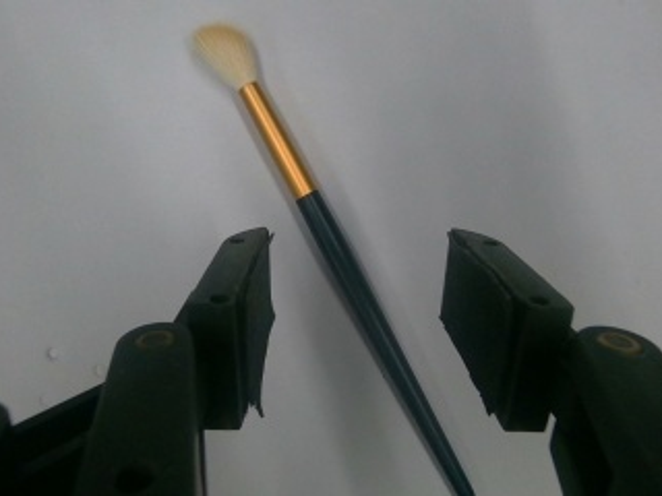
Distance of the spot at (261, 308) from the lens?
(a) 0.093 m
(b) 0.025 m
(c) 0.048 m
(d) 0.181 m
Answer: (a)
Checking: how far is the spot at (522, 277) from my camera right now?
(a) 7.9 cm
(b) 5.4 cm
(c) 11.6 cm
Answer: (a)
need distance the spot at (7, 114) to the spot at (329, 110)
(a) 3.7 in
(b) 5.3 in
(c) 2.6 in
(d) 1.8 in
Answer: (a)
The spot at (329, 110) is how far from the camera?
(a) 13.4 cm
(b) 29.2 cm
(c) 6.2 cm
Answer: (a)
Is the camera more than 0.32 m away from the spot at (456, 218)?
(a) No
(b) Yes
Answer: (a)
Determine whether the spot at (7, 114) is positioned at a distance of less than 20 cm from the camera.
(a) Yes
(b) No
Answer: (a)
